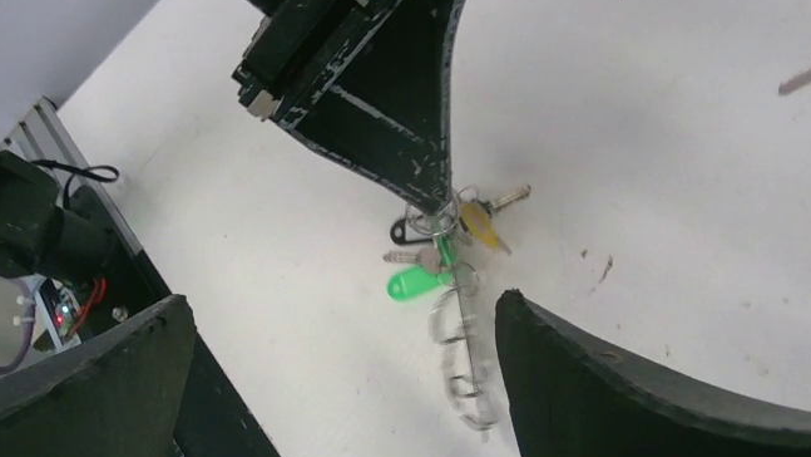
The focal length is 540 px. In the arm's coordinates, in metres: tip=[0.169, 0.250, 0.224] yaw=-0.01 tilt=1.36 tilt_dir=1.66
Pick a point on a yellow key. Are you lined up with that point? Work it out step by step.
Yellow key: pixel (474, 215)
Going straight down, the gripper lands at: (499, 409)
Gap right in the picture ≈ -0.001 m
Gap up in the picture ≈ 0.129 m
Picture right, in the arm's axes = (cos(yaw), sin(yaw)) = (cos(-0.01), sin(-0.01)) = (1.000, -0.010)
Picture up, in the arm's axes = (-sin(yaw), cos(yaw)) = (0.010, 1.000)
Move = gap right · picture right + gap up · picture up = -0.001 · (1.000, -0.010) + 0.129 · (0.010, 1.000) = (0.000, 0.129) m
Target = tip + move = (0.169, 0.250) + (0.000, 0.129) = (0.169, 0.379) m
Distance to move = √(0.000² + 0.129²) = 0.129 m
Lined up (within 0.02 m)? 0.129 ≥ 0.02, so no
